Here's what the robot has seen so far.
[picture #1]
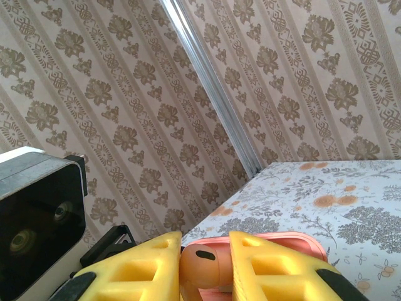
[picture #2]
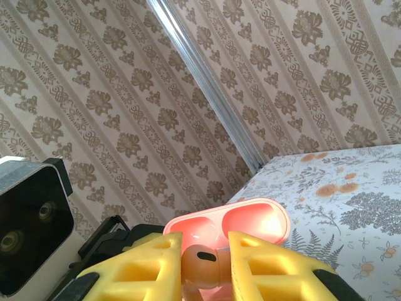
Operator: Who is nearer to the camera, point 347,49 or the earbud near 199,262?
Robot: earbud near 199,262
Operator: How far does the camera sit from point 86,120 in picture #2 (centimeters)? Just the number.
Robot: 63.2
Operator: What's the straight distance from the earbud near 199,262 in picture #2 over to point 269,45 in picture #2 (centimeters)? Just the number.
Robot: 60.6
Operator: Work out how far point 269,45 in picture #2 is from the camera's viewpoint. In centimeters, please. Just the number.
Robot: 58.7
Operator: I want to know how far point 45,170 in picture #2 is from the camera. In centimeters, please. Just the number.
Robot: 10.7
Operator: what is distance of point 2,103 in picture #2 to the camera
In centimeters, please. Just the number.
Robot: 55.0
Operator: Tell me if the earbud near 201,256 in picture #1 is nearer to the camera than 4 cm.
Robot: no
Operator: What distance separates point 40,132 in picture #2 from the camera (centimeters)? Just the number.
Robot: 58.0
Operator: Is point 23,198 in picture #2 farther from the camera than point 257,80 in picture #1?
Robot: no
